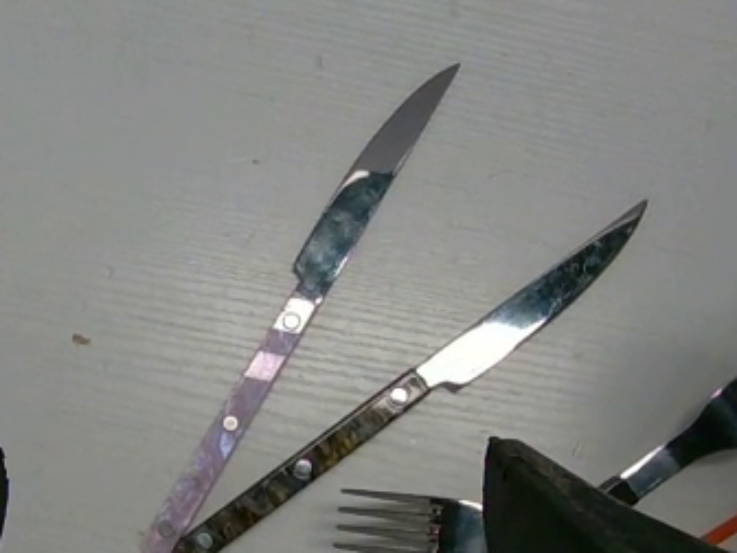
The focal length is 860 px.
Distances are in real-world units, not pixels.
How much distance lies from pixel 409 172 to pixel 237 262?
80 mm

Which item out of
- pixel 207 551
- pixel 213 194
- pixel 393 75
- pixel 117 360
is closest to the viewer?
pixel 207 551

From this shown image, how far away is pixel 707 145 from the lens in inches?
15.07

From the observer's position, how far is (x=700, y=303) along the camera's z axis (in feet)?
1.191

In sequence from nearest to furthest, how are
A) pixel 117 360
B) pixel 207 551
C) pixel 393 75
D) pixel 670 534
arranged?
pixel 670 534 < pixel 207 551 < pixel 117 360 < pixel 393 75

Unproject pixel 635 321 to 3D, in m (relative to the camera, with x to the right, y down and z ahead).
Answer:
(0.105, 0.019, 0.357)

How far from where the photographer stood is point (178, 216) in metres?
0.346

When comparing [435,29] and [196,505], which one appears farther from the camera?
[435,29]

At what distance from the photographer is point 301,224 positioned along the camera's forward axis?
351 millimetres

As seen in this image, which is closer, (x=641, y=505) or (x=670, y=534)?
(x=670, y=534)

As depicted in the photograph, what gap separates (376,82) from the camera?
1.222 ft

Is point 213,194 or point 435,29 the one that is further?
point 435,29

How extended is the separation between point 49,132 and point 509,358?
0.208m

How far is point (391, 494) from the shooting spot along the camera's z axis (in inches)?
12.80

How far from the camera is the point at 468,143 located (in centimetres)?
37.0

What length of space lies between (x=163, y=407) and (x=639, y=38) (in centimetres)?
25.5

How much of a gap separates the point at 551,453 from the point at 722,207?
0.127m

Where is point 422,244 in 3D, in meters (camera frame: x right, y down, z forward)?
(0.021, -0.012, 0.355)

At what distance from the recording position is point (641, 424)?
0.346 m

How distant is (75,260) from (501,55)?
0.649 feet

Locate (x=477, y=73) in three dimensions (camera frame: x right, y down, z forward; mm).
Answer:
(44, -84, 379)

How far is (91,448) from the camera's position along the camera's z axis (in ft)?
1.038

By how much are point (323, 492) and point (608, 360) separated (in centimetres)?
12.5
